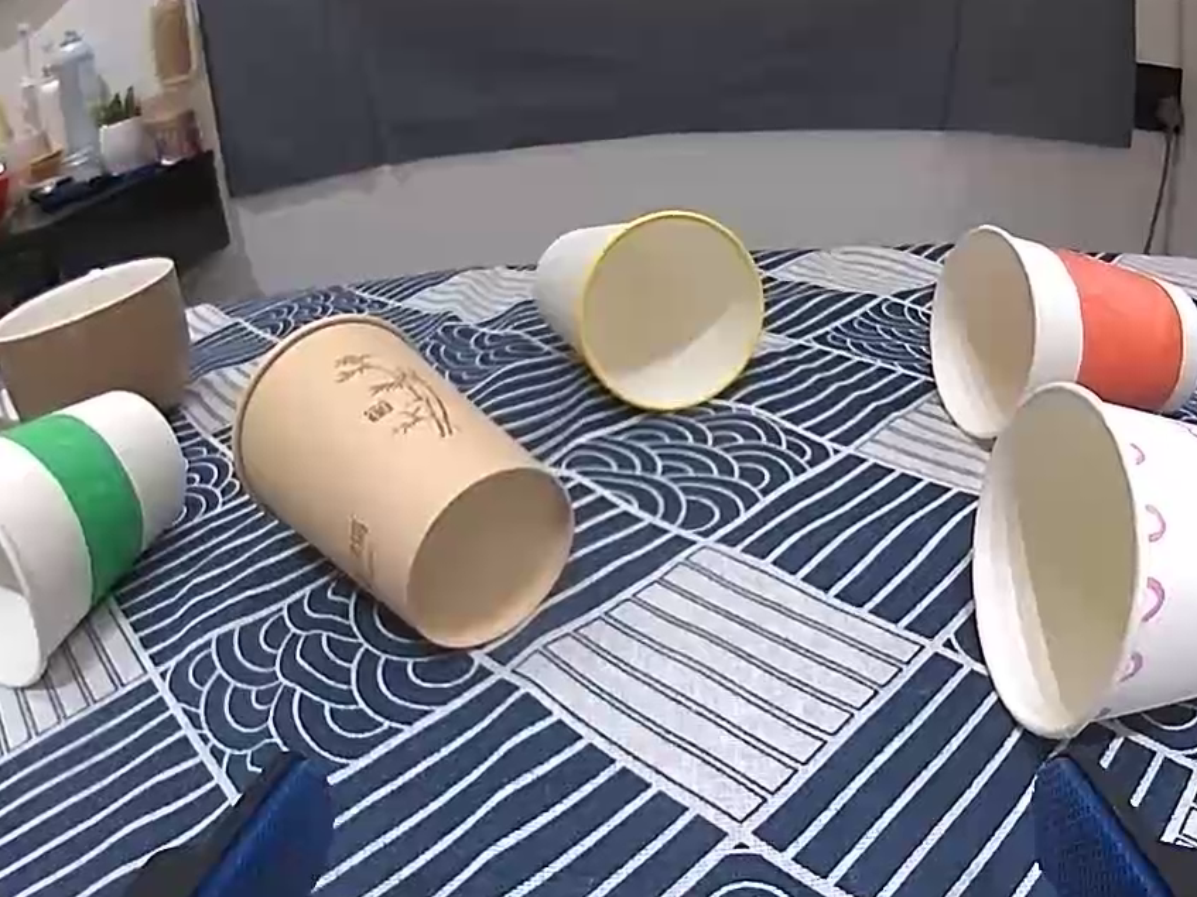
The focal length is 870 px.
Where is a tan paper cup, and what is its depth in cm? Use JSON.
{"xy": [426, 502], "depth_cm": 19.0}
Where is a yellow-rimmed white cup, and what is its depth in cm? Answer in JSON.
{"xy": [660, 298], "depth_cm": 31.4}
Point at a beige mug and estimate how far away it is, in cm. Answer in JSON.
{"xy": [110, 329], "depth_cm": 30.7}
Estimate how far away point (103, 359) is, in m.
0.310
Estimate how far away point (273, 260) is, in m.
1.038
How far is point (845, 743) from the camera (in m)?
0.185
